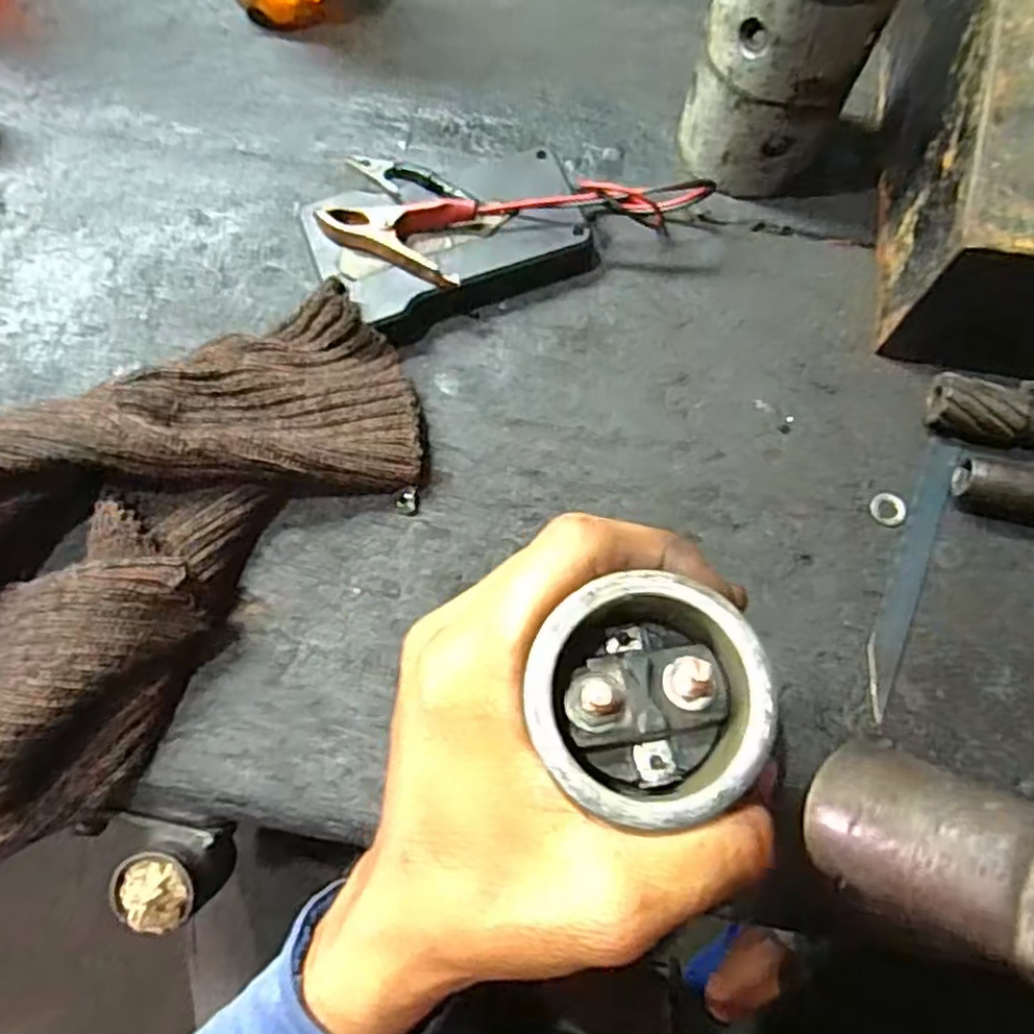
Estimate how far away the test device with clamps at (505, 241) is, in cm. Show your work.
Edges: (364, 320), (709, 183)
True size ≈ 16.4 cm
Size in the image = √((709 − 364)² + (320 − 183)²) = 371 px
Focal length ≈ 770 px
Distance = focal length × true size ÷ size in the image = 770 × 16.4 ÷ 371 = 34.0 cm
